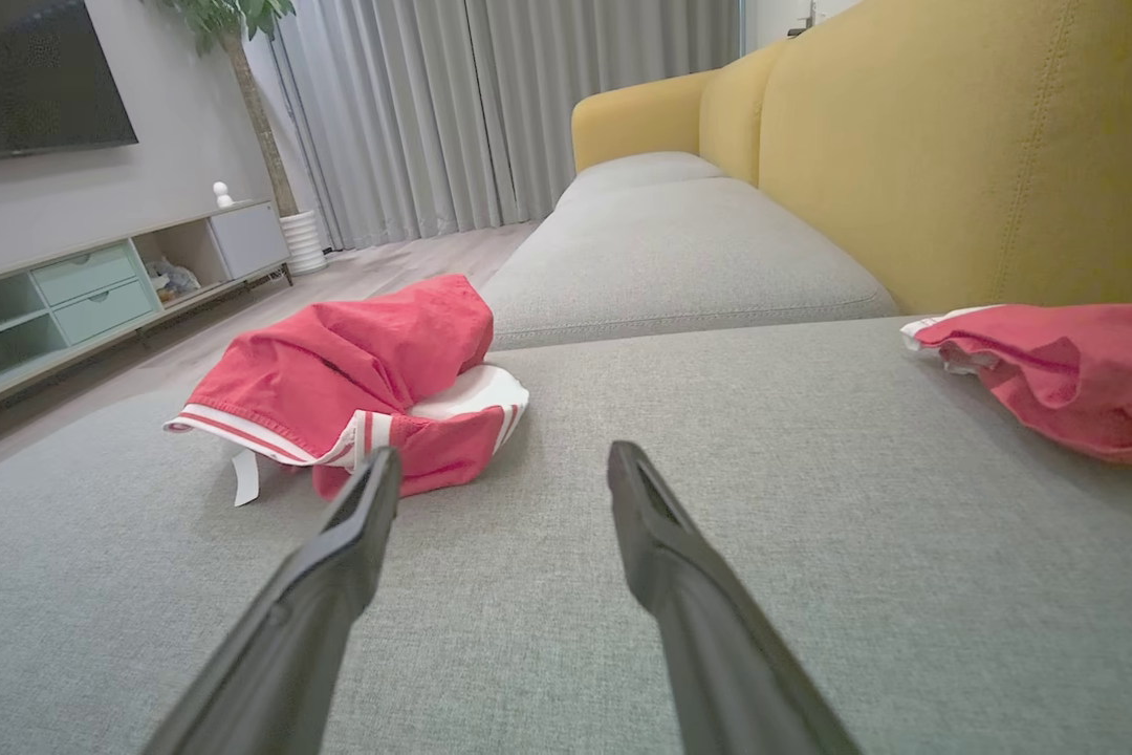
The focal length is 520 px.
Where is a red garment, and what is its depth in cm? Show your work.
Position in the image: (331, 384)
Edge pixels: (211, 431), (501, 369)
Span in pixels = sqrt((501 - 211)**2 + (431 - 369)**2) = 297 px
Actual span ~ 18.5 cm
Depth = focal length * actual span / span in pixels = 520 * 18.5 / 297 = 32.4 cm
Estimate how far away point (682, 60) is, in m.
3.11
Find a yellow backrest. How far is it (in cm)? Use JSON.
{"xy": [964, 134], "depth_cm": 50.7}
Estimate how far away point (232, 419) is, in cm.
29.6
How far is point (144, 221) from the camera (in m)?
2.61
